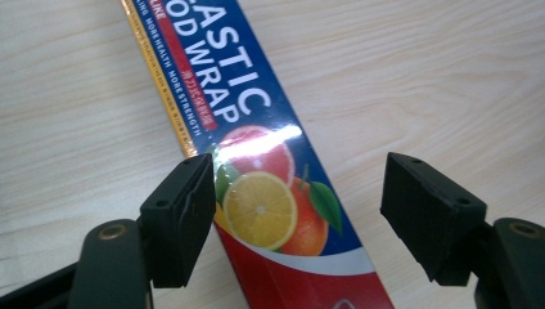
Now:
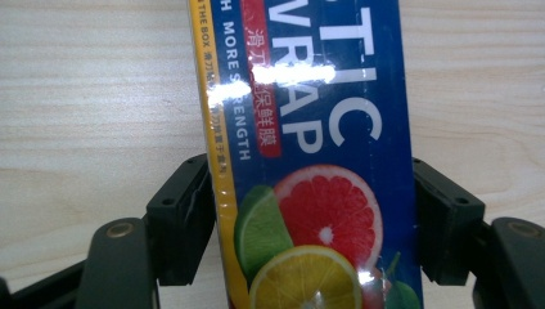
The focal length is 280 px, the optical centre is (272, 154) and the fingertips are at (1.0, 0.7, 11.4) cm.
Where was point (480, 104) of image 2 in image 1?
[359, 88]
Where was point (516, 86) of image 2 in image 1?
[377, 72]
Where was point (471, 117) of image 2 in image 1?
[357, 98]
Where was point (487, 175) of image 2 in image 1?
[385, 131]
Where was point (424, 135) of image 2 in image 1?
[331, 117]
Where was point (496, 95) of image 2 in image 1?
[367, 80]
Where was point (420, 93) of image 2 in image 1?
[317, 93]
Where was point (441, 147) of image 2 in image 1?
[346, 122]
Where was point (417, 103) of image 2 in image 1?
[317, 100]
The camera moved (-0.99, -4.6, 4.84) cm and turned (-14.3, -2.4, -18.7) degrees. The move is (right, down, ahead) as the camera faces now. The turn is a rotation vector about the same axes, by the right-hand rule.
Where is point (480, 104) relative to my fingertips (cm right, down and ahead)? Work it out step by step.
In image 1: (359, 88)
Lens distortion: small
Without the rotation = (359, 88) rotated by (14.3, 2.4, 18.7) degrees = (410, 46)
Disparity in x = 410 - 480 = -70 px
Pixels from centre = 410 - 272 = 138 px
Depth = (focal length * move right - pixels from centre * move ahead) / disparity = (280 * (-0.99) - 138 * 4.84) / (-70) = (-277.2 - 667.92) / (-70) = -945.12 / (-70) = 13.5 cm
Right of the camera = (x - centre x) * depth / focal length = (480 - 272) * 13.5 / 280 = 10.0 cm
Down from the camera = (y - centre y) * depth / focal length = (104 - 154) * 13.5 / 280 = -2.4 cm
Offset = (right, down, depth) - fingertips = (10.0, -2.4, 13.5) - (1.0, 0.7, 11.4) = (9.0, -3.1, 2.1) cm
Between the fingers? no
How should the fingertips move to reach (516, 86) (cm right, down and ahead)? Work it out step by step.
In image 1: (377, 72)
Lens distortion: small
Without the rotation = (377, 72) rotated by (14.3, 2.4, 18.7) degrees = (437, 34)
Disparity in x = 437 - 516 = -79 px
Pixels from centre = 437 - 272 = 165 px
Depth = (focal length * move right - pixels from centre * move ahead) / disparity = (280 * (-0.99) - 165 * 4.84) / (-79) = (-277.2 - 798.6) / (-79) = -1075.8 / (-79) = 13.6 cm
Right of the camera = (x - centre x) * depth / focal length = (516 - 272) * 13.6 / 280 = 11.9 cm
Down from the camera = (y - centre y) * depth / focal length = (86 - 154) * 13.6 / 280 = -3.3 cm
Offset = (right, down, depth) - fingertips = (11.9, -3.3, 13.6) - (1.0, 0.7, 11.4) = (10.9, -4.0, 2.2) cm
Between the fingers? no
